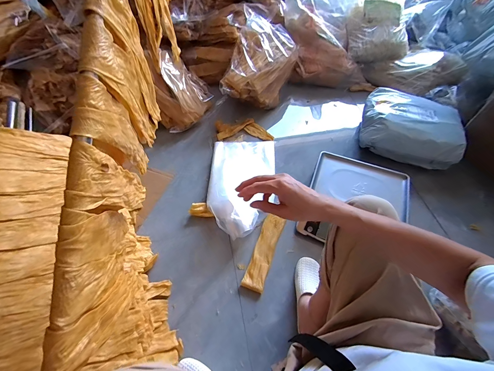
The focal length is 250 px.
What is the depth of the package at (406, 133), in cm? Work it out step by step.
Edges: (362, 116), (466, 145)
Actual size ~ 46.9 cm
Size in pixels = sqrt((466 - 362)**2 + (145 - 116)**2) = 108 px
Distance = focal length * actual size / size in pixels = 250 * 46.9 / 108 = 108.6 cm
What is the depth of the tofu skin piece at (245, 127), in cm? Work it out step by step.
Edges: (216, 137), (273, 137)
Actual size ~ 27.4 cm
Size in pixels = 273 - 216 = 57 px
Distance = focal length * actual size / size in pixels = 250 * 27.4 / 57 = 120.2 cm
